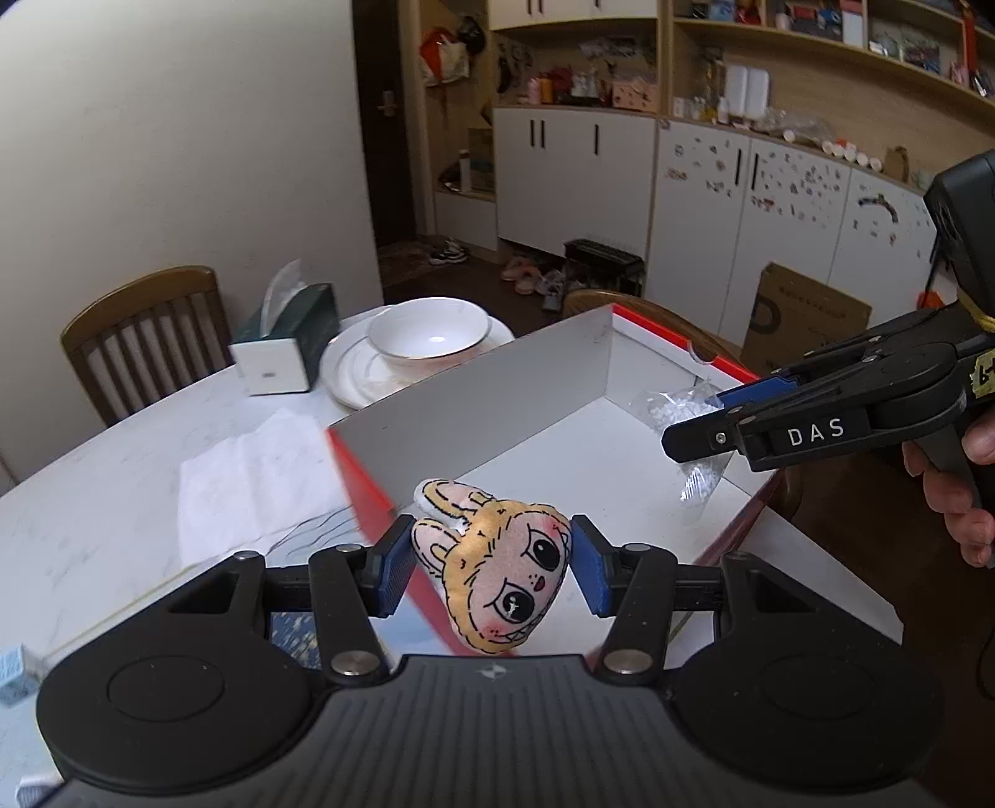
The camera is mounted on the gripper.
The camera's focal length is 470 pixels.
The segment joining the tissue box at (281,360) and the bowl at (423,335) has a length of 16.4 cm.
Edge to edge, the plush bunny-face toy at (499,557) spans 4.4 cm.
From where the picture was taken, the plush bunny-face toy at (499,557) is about 12.9 cm away.
